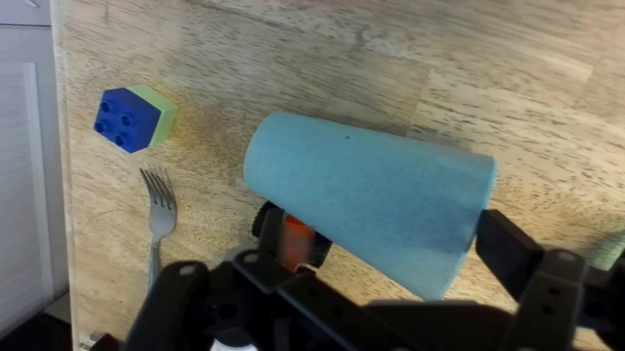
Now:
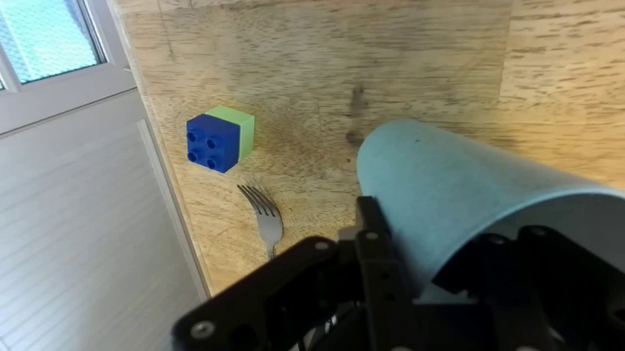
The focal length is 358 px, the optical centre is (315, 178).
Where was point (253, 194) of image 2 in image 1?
[154, 182]
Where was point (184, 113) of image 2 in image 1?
[101, 79]
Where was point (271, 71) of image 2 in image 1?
[209, 71]
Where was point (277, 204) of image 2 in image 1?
[176, 198]
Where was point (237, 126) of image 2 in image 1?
[158, 111]
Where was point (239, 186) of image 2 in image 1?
[142, 170]
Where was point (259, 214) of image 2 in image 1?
[153, 203]
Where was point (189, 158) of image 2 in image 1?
[96, 127]
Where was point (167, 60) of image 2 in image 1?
[99, 21]
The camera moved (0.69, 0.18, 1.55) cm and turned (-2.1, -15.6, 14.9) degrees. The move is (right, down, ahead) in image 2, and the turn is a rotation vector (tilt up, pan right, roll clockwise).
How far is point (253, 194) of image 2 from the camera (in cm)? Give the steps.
In image 1: (154, 182)
Lens distortion: small
Without the rotation = (154, 182) rotated by (2.1, 15.6, -14.9) degrees = (264, 195)
Shift in x = 264 - 253 = 11 px
Pixels from centre = 264 - 315 = -51 px
Depth = (focal length * move right - pixels from centre * move ahead) / shift = (358 * 0.69 - (-51) * 1.55) / 11 = (247.02 - (-79.05)) / 11 = 326.07 / 11 = 29.6 cm
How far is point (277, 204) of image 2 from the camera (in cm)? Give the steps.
In image 1: (176, 198)
Lens distortion: small
Without the rotation = (176, 198) rotated by (2.1, 15.6, -14.9) degrees = (286, 205)
Shift in x = 286 - 277 = 9 px, too small to triangulate
Depth ~ 30.1 cm
